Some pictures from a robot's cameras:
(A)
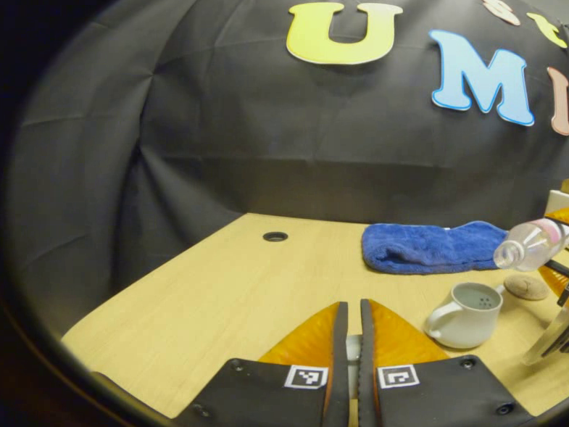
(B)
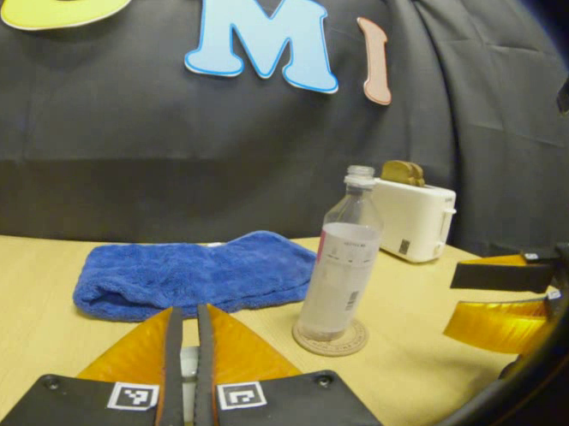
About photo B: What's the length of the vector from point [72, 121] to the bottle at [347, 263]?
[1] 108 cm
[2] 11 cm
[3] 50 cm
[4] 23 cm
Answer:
3
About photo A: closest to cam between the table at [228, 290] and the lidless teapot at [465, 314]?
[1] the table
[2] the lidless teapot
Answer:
2
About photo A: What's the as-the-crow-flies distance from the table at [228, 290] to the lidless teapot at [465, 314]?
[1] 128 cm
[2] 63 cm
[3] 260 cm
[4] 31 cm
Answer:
4
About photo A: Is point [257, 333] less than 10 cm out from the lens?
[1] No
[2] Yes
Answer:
1
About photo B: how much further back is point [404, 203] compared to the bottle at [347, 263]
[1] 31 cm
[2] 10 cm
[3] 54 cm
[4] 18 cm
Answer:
1
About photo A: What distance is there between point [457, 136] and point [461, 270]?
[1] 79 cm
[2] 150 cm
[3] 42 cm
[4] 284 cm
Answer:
3
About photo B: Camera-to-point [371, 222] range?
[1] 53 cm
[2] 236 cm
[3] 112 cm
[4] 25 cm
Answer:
4
